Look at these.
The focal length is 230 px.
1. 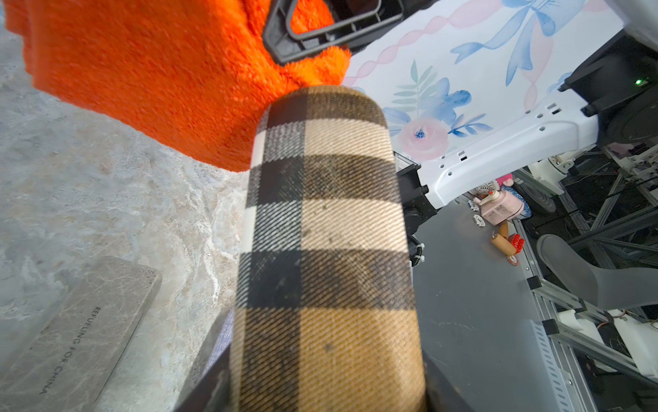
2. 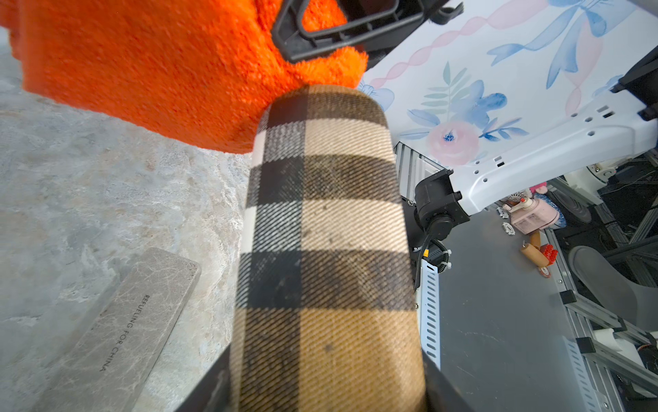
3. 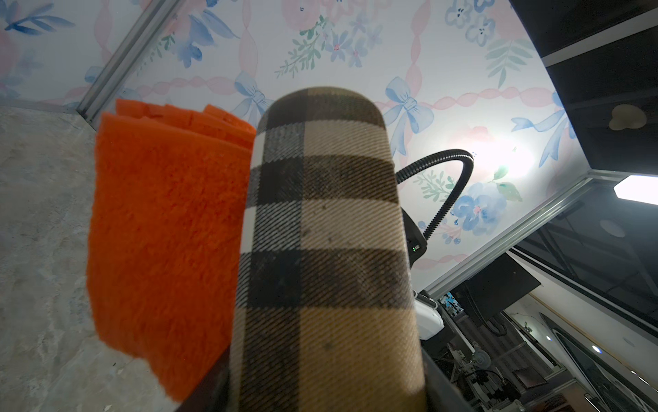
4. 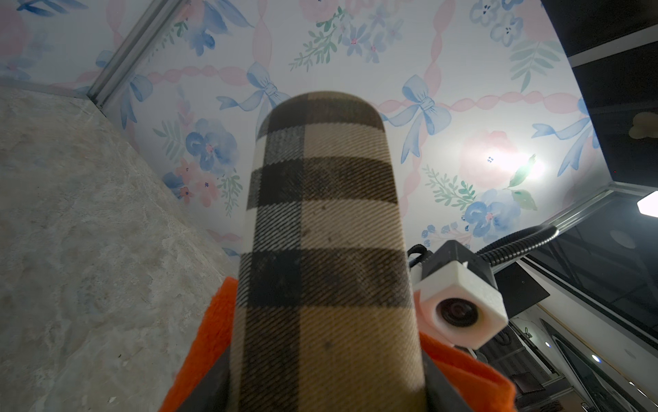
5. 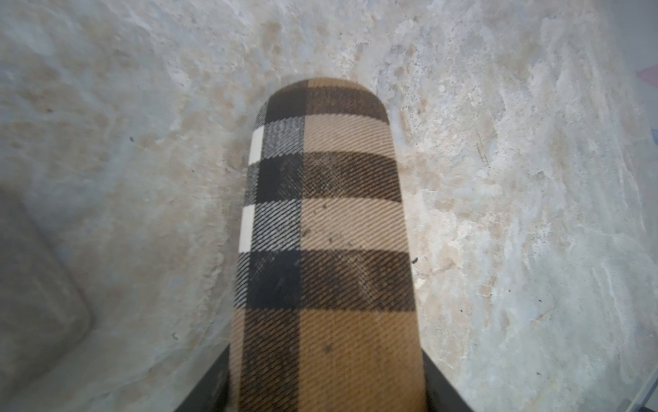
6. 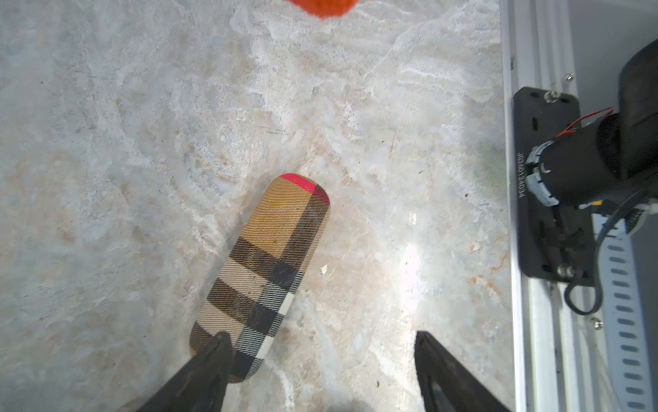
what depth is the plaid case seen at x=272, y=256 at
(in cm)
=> 18.6 cm.
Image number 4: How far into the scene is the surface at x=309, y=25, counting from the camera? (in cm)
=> 56.2 cm.
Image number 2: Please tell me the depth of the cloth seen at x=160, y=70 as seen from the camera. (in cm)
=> 9.7 cm.
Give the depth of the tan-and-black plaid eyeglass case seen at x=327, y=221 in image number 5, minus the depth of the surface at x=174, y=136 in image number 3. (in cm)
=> -3.2 cm.
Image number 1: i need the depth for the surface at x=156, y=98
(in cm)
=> 11.5 cm.
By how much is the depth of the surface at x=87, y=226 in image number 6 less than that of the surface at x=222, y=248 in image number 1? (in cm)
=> 13.7 cm.
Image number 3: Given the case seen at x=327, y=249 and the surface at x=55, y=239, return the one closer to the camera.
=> The case seen at x=327, y=249.
